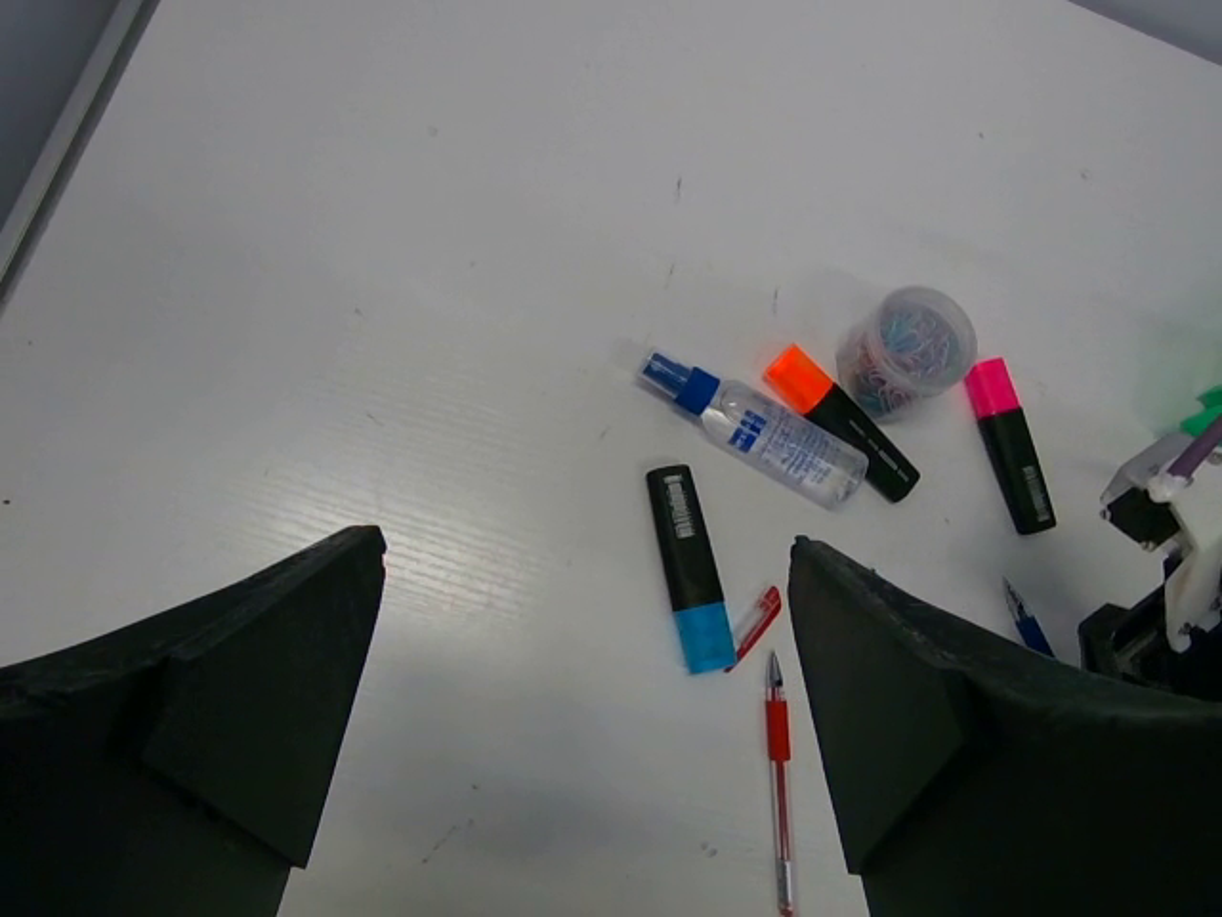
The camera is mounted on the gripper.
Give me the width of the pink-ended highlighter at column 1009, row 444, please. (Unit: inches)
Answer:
1.0 inches.
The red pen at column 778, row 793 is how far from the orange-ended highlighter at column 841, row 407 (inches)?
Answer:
8.0 inches.
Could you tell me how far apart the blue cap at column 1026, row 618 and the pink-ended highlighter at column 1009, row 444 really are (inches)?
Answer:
3.9 inches.
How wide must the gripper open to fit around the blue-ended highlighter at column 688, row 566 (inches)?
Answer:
1.0 inches.
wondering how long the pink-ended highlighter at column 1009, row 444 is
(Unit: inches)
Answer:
4.1 inches.
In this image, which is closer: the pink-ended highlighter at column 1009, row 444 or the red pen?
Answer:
The red pen.
